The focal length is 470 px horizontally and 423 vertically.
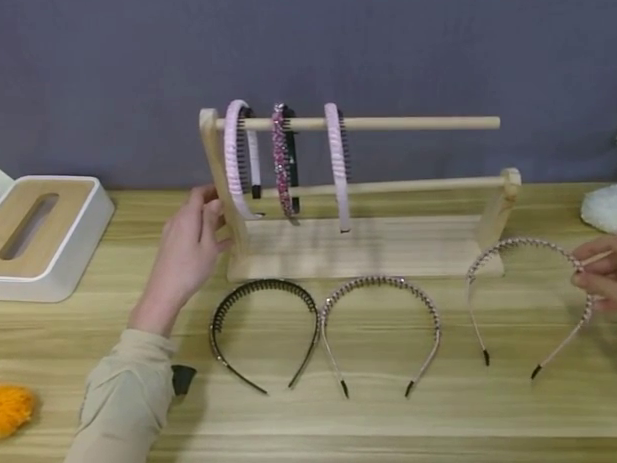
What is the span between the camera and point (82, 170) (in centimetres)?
64.9

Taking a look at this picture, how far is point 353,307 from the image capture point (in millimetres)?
544

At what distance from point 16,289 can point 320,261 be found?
34.8 centimetres

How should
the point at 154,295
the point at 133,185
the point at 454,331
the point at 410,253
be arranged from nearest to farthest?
1. the point at 154,295
2. the point at 454,331
3. the point at 410,253
4. the point at 133,185

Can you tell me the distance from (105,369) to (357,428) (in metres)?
0.241

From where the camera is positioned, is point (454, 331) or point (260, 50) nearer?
point (260, 50)

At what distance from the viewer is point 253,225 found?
2.078 feet

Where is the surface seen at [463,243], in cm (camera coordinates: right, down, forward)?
(19.7, 1.6, 59.2)

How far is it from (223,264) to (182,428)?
0.203 meters

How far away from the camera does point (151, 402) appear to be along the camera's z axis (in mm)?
398

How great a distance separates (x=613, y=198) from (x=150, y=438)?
1.932ft

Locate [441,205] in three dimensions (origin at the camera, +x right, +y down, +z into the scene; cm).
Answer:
(18.4, -4.0, 64.0)

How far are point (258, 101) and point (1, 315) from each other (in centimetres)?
41.2

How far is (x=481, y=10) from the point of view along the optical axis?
40.8cm

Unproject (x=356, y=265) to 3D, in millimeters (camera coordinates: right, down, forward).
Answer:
(59, 46, 575)

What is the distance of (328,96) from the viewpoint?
1.594 feet

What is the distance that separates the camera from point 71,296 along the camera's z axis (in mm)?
582

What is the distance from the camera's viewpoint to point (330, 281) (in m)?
0.565

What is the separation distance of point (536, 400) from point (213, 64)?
1.625 feet

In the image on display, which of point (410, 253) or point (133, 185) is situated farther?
point (133, 185)

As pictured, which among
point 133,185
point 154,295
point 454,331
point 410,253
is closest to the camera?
point 154,295

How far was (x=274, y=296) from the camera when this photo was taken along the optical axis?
22.05 inches

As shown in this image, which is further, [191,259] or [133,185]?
[133,185]
